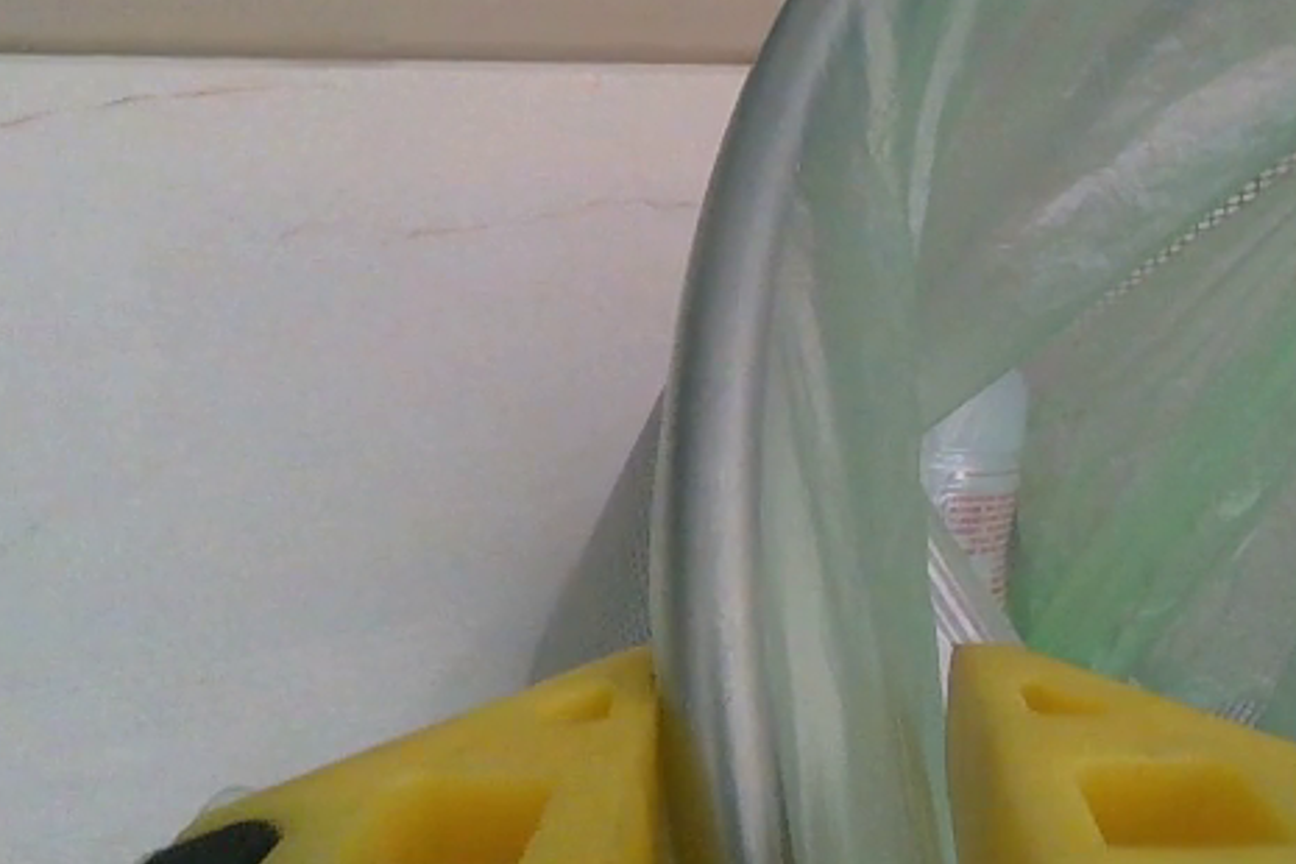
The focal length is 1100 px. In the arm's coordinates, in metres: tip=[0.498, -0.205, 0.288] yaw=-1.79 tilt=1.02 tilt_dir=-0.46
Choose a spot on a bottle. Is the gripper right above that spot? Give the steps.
Bottle: pixel (979, 491)
Where the gripper would land: (822, 701)
Gap right in the picture: about 0.107 m
Gap up in the picture: about 0.085 m
Picture right, in the arm's axes = (cos(yaw), sin(yaw)) = (cos(-1.79), sin(-1.79)) = (-0.217, -0.976)
Picture up, in the arm's axes = (-sin(yaw), cos(yaw)) = (0.976, -0.217)
Move = gap right * picture right + gap up * picture up = 0.107 * (-0.217, -0.976) + 0.085 * (0.976, -0.217) = (0.060, -0.123) m
Goal = tip + move = (0.498, -0.205) + (0.060, -0.123) = (0.558, -0.328) m
Length of the move = sqrt(0.060^2 + (-0.123)^2) = 0.137 m
Lined up (within 0.02 m)? 0.137 >= 0.02, so no
